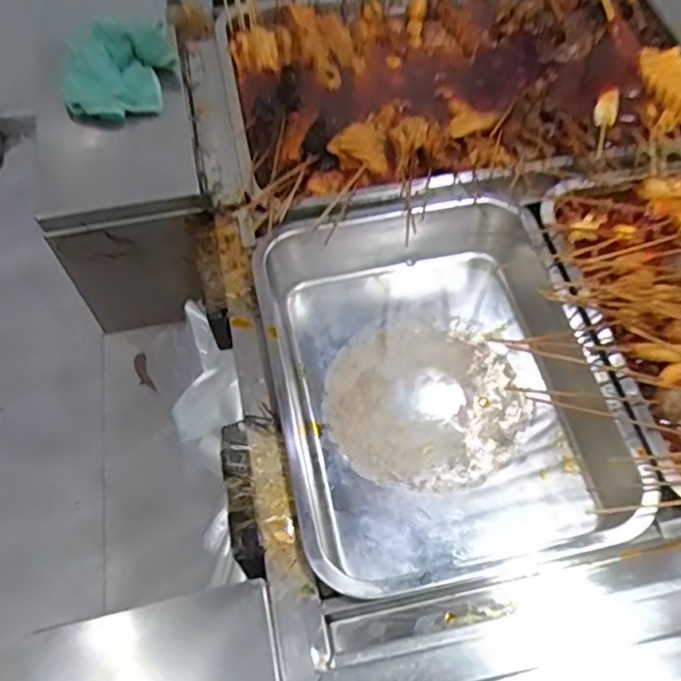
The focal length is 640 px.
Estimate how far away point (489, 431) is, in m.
0.576
